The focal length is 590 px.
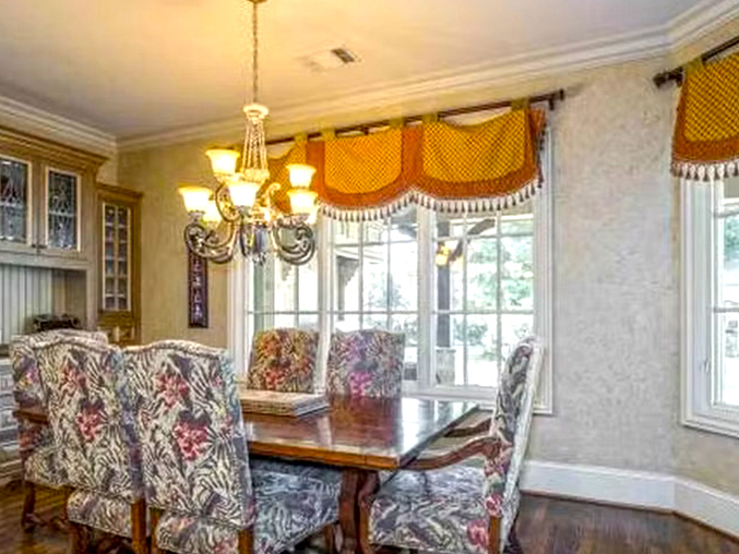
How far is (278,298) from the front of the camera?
189 inches

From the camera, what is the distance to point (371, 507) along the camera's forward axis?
7.12 ft

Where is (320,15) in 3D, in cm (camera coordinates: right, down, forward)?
(-25, -139, 326)

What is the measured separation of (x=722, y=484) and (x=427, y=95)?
3.02 m

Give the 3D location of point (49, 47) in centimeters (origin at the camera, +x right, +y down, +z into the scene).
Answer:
(-188, -135, 372)

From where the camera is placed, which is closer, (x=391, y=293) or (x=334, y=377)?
(x=334, y=377)

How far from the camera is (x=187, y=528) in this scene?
6.91 ft

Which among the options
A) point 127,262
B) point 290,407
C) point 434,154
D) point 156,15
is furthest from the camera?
point 127,262

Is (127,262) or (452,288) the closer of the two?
(452,288)

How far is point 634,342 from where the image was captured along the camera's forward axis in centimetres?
338

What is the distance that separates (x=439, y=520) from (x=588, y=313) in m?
1.94

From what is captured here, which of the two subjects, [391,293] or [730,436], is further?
[391,293]

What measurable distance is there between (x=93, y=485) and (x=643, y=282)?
2998 millimetres

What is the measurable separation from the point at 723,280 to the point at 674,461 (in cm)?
107

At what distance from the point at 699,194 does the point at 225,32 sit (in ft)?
9.14

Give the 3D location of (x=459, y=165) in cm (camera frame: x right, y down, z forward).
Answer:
(59, -72, 384)

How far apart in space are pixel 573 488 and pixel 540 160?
2043 millimetres

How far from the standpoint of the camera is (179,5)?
10.4 ft

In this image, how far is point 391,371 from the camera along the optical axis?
10.8 feet

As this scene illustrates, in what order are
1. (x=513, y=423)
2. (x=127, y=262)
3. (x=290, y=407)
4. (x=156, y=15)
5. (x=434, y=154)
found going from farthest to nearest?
(x=127, y=262) > (x=434, y=154) > (x=156, y=15) > (x=290, y=407) > (x=513, y=423)

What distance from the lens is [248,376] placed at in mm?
3640

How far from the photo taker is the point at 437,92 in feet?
13.4

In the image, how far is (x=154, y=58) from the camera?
383 cm
